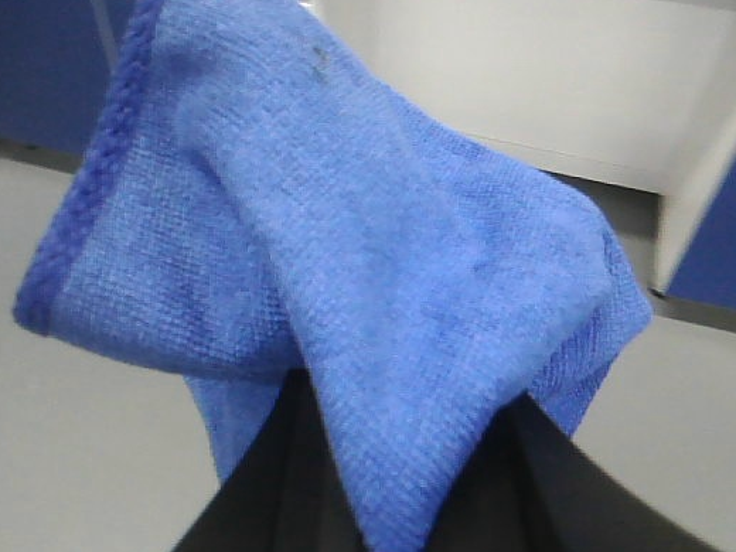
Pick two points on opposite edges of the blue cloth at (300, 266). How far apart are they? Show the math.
Real span ~ 7.2 cm
Opposite edges: (98, 124), (500, 406)
Span in pixels = sqrt((500 - 98)**2 + (406 - 124)**2) = 491 px
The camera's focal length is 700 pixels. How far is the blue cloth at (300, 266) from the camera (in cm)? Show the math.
Depth = focal length * real span / span in pixels = 700 * 7.2 / 491 = 10.3 cm
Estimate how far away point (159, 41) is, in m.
0.107
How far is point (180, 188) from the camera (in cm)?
10.7
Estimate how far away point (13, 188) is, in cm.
159.2
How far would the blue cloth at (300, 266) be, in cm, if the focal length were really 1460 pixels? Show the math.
Depth = focal length * real span / span in pixels = 1460 * 7.2 / 491 = 21.4 cm
